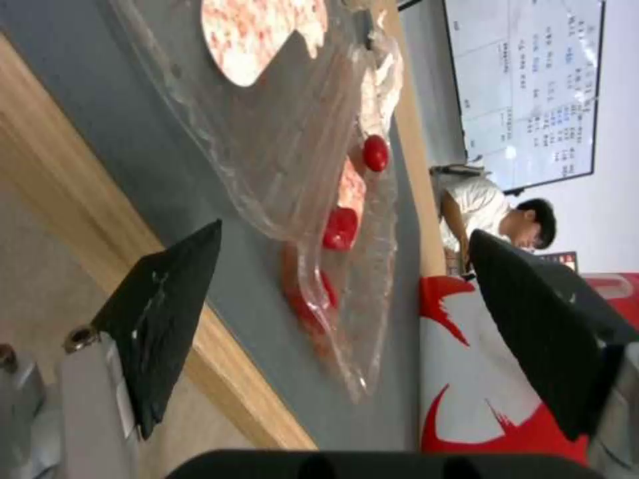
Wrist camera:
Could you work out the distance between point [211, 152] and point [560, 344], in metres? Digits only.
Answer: 0.132
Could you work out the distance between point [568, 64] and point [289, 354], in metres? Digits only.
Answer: 3.069
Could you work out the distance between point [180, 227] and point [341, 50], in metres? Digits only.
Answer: 0.225
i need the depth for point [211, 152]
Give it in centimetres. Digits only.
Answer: 13.9
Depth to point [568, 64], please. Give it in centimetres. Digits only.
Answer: 237.3
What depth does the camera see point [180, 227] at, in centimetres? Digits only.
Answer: 12.4
